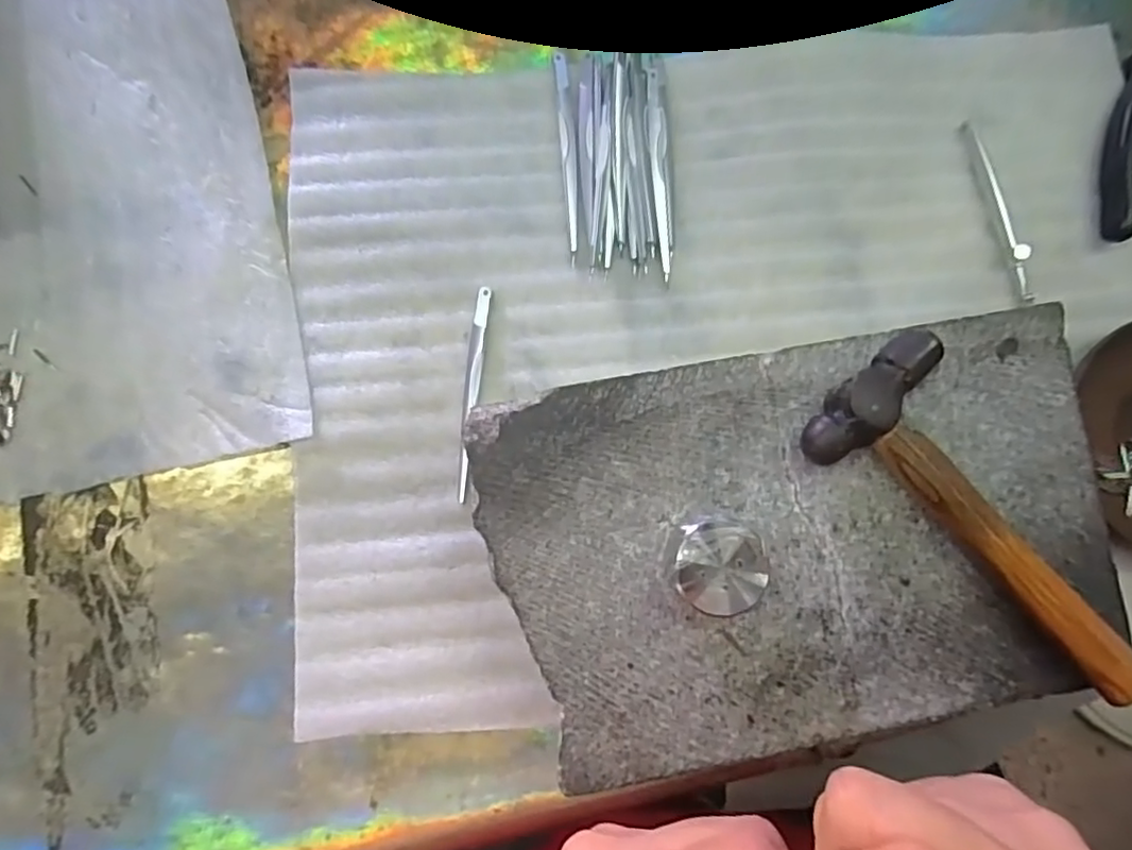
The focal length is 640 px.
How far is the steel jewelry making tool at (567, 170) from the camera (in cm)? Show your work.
Edge pixels: (557, 50), (576, 255)
Actual span across the line of sight ≈ 10.3 cm
Apparent span = √((576 - 557)² + (255 - 50)²) = 206 px
Depth = focal length × actual span / apparent span = 640 × 10.3 / 206 = 32.0 cm
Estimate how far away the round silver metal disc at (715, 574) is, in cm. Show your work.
Edge pixels: (721, 520), (721, 617)
Actual span across the line of sight ≈ 3.6 cm
Apparent span = 617 - 520 = 97 px
Depth = focal length × actual span / apparent span = 640 × 3.6 / 97 = 23.8 cm
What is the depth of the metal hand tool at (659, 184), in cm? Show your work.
Edge pixels: (651, 61), (666, 282)
Actual span across the line of sight ≈ 11.0 cm
Apparent span = √((666 - 651)² + (282 - 61)²) = 222 px
Depth = focal length × actual span / apparent span = 640 × 11.0 / 222 = 31.7 cm
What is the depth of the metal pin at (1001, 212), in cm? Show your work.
Edge pixels: (969, 122), (1033, 303)
Actual span across the line of sight ≈ 9.6 cm
Apparent span = √((1033 - 969)² + (303 - 122)²) = 192 px
Depth = focal length × actual span / apparent span = 640 × 9.6 / 192 = 32.0 cm
